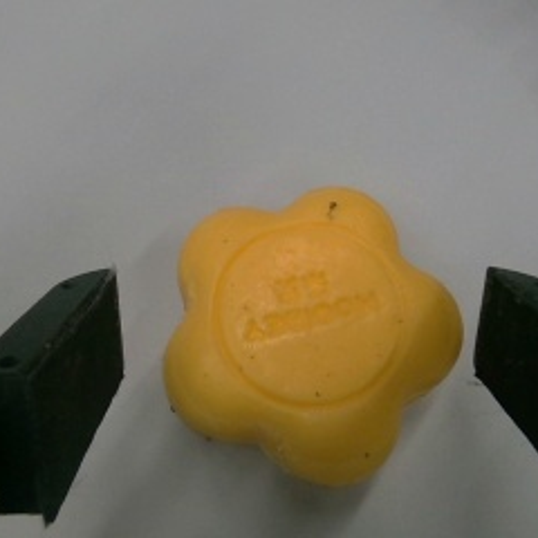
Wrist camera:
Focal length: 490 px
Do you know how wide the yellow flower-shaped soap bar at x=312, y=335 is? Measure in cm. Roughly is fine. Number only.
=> 6
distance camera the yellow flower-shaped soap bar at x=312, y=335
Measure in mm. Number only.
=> 96
